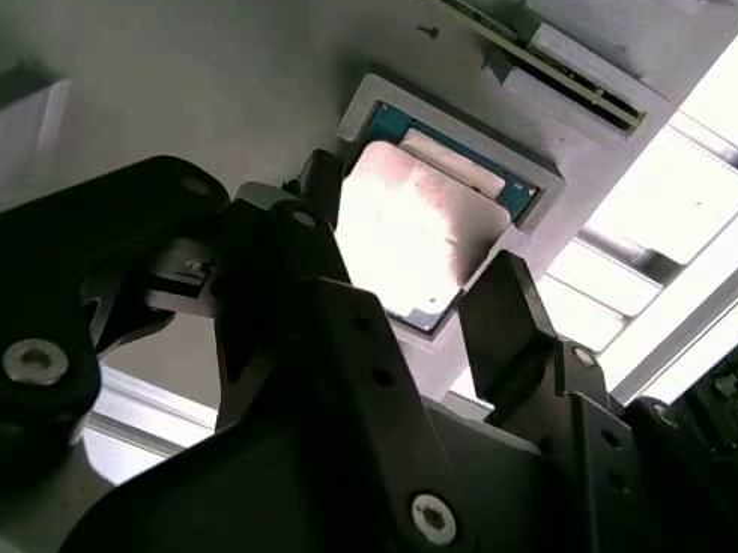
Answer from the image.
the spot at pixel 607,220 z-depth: 0.175 m.
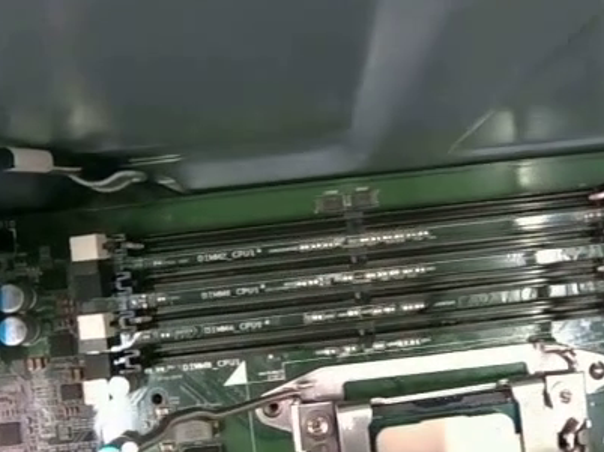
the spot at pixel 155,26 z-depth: 0.080 m.
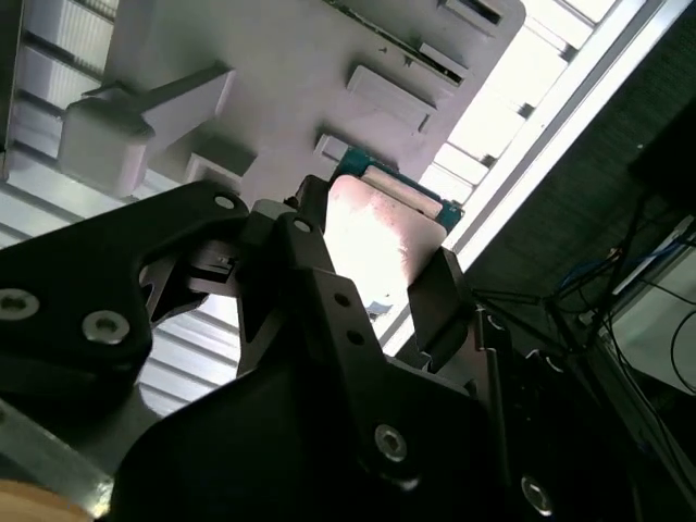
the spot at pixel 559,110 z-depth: 0.280 m.
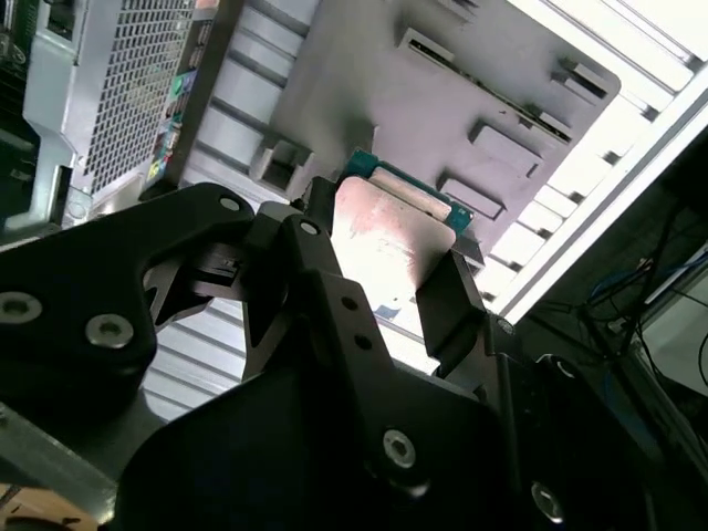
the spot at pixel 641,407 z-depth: 0.974 m.
